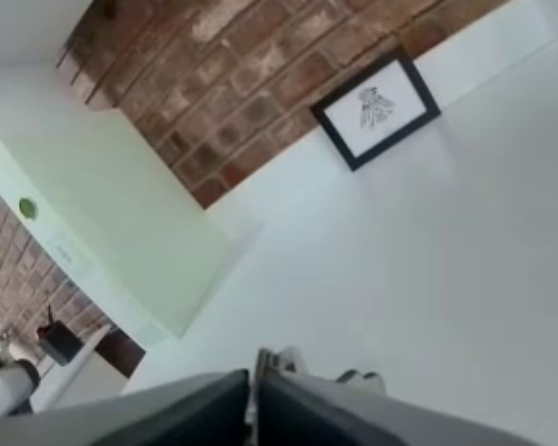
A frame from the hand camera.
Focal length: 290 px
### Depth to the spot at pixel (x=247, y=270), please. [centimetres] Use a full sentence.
From the lens, the spot at pixel (x=247, y=270) is about 37.6cm away.

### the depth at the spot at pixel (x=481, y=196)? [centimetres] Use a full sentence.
The estimated depth of the spot at pixel (x=481, y=196) from the camera is 19.7cm.

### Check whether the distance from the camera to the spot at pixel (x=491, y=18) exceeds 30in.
no

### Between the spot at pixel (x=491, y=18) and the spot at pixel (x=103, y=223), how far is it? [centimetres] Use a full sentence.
The spot at pixel (x=103, y=223) and the spot at pixel (x=491, y=18) are 58.9cm apart.

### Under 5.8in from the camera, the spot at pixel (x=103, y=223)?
no

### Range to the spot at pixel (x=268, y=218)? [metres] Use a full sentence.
Along the camera's viewing axis, the spot at pixel (x=268, y=218) is 0.505m out.

